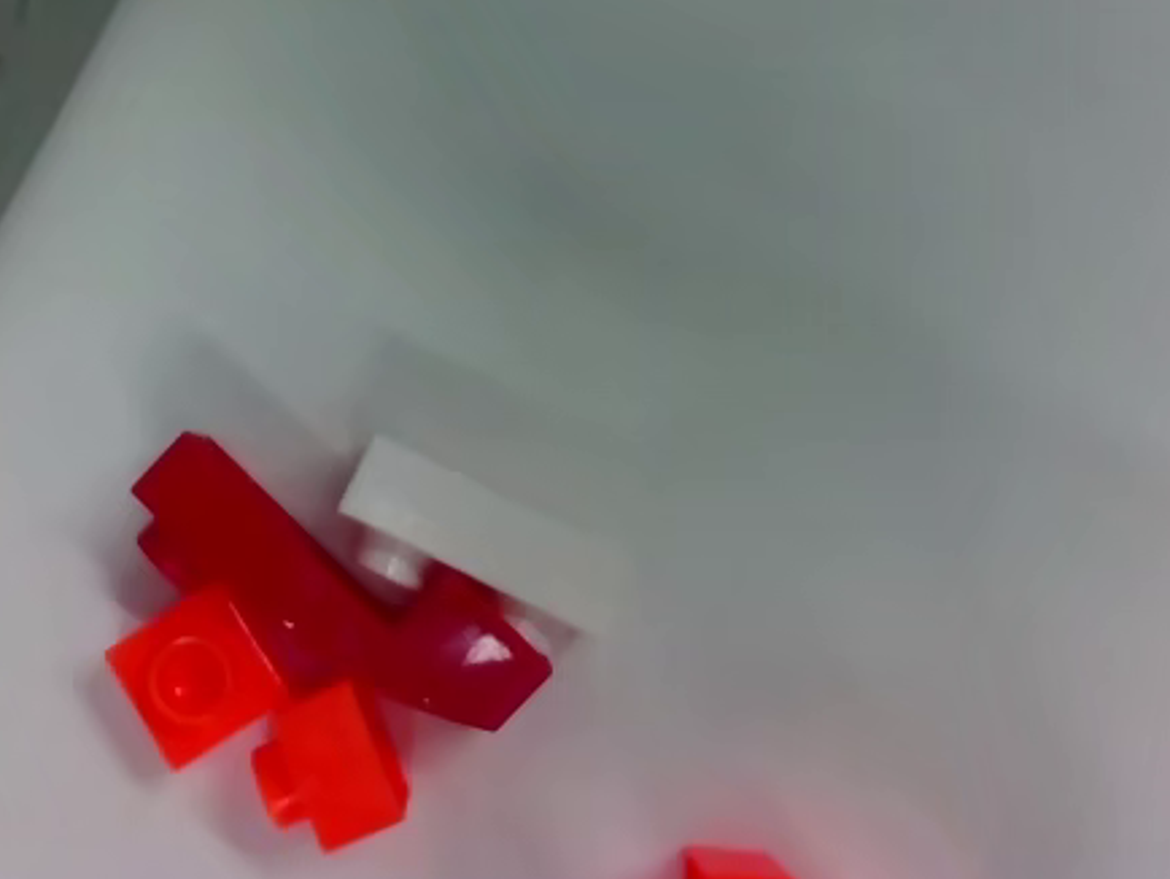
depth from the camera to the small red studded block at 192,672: 18 cm.
